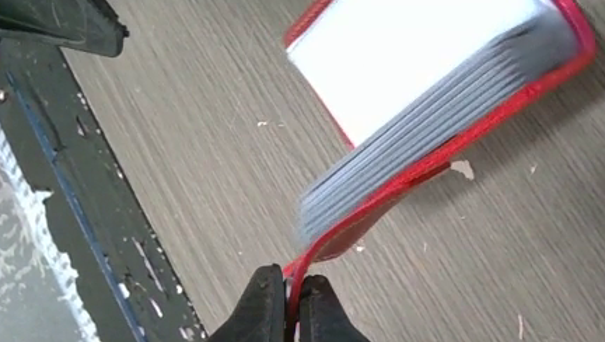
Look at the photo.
How far does the camera sit from the point at (405,237)?

25.8 centimetres

the camera and the point at (182,6) less than 56 centimetres apart? (yes/no)

yes

I'd like the distance from the camera to the point at (184,3).

32.3 centimetres

